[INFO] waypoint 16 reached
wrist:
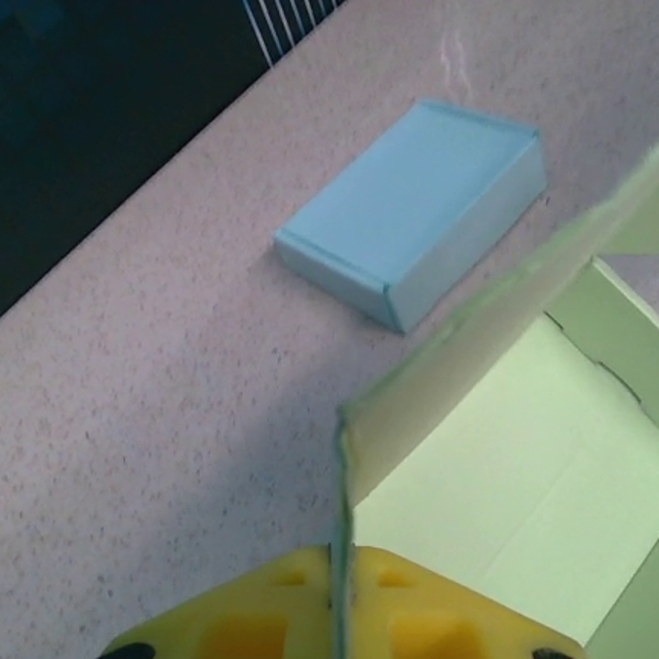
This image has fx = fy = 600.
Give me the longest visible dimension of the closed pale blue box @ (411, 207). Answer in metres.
Approx. 0.161 m.
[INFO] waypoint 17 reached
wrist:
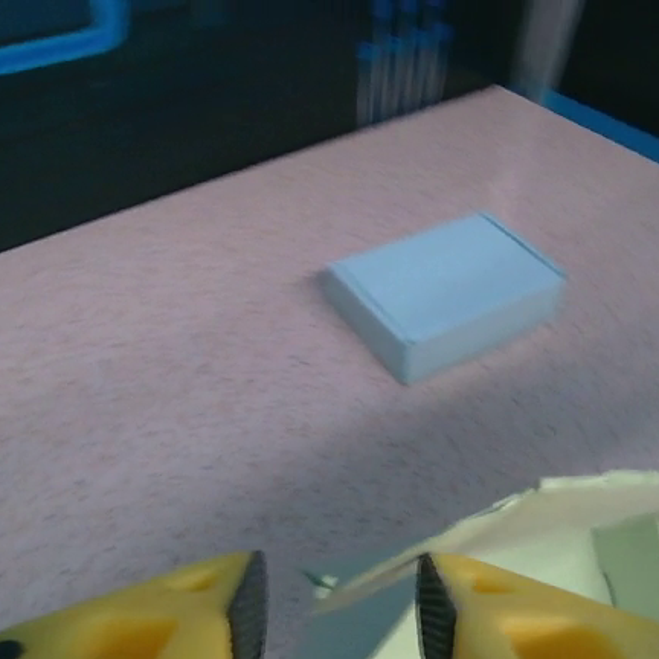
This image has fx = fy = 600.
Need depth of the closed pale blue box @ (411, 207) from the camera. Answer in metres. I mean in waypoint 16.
Approx. 0.369 m.
